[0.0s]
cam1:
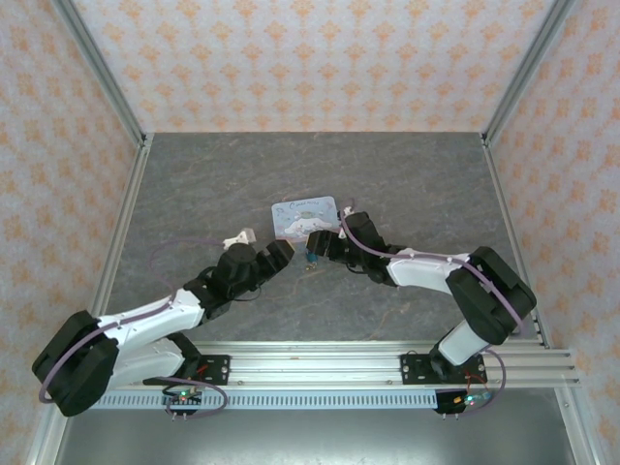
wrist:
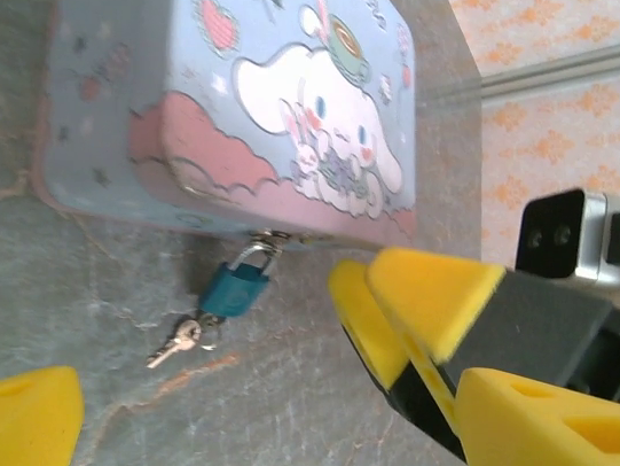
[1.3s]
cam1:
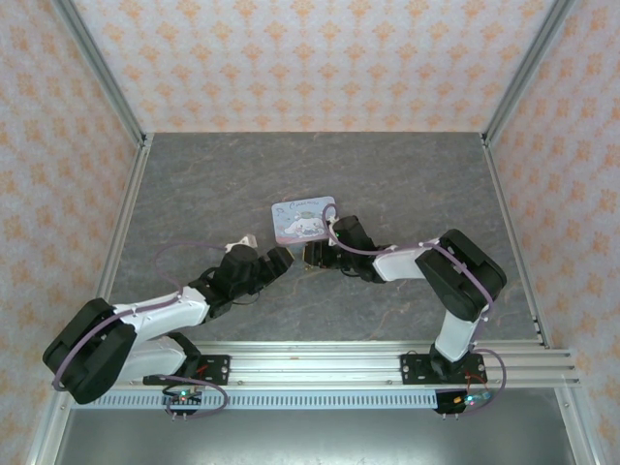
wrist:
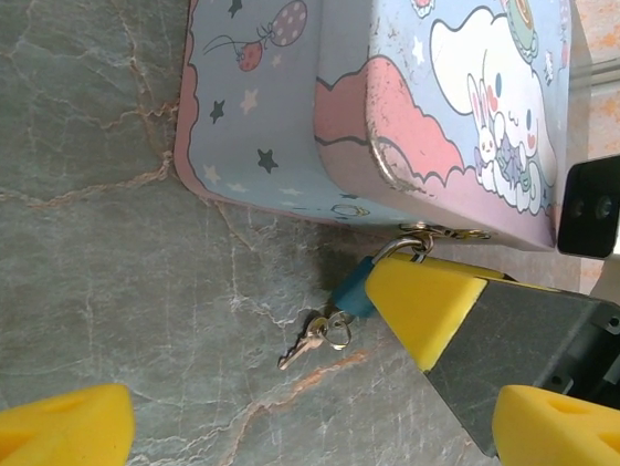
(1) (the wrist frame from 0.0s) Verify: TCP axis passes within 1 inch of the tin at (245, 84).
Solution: No
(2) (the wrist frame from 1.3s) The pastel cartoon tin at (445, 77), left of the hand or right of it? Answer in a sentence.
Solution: To bring the tool in line with the pastel cartoon tin at (445, 77), nudge it right.
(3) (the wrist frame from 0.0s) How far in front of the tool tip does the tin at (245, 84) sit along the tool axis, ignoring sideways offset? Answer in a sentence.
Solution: Depth-wise, along the approach, the tin at (245, 84) lies in front of the fingers by 3 inches.
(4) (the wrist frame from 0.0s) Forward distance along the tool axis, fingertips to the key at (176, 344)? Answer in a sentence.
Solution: The forward offset of the key at (176, 344) from the gripper's fingertips along the tool axis is 3 inches.
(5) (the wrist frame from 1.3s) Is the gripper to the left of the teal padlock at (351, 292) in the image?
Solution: Yes
